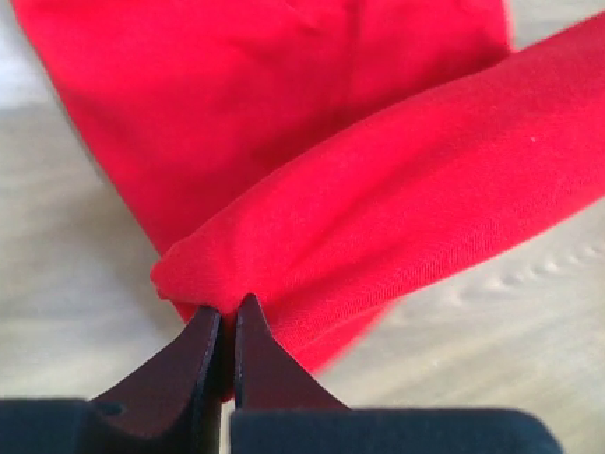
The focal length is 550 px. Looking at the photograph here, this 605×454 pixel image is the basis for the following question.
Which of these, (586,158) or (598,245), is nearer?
(586,158)

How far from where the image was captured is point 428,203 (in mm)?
146

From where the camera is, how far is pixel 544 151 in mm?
150

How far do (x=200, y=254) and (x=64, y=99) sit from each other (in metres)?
0.118

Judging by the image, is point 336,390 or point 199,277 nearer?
point 199,277

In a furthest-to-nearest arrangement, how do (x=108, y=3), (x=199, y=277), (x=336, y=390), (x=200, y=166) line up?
(x=336, y=390)
(x=200, y=166)
(x=108, y=3)
(x=199, y=277)

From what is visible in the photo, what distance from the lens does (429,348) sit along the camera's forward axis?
0.341m

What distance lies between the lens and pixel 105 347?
239 millimetres

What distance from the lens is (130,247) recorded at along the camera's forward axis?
0.237m

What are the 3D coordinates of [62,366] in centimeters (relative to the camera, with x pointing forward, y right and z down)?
(23.1, -10.6, 6.2)

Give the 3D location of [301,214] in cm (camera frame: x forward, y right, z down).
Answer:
(14.1, -0.1, -0.3)

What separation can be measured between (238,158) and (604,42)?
0.477 feet

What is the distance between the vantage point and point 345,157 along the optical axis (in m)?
0.143

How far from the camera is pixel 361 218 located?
144 millimetres

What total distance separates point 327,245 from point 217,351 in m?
0.053

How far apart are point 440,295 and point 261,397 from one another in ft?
0.900

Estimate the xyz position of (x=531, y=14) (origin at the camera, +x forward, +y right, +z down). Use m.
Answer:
(0.333, 0.133, -0.124)

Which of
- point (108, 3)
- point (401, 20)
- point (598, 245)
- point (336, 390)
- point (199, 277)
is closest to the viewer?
point (199, 277)

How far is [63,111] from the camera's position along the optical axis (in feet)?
0.702

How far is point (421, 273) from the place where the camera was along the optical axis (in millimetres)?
153

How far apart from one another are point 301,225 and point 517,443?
110 millimetres

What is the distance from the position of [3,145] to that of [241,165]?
0.329 ft

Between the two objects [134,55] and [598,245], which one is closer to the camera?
[134,55]
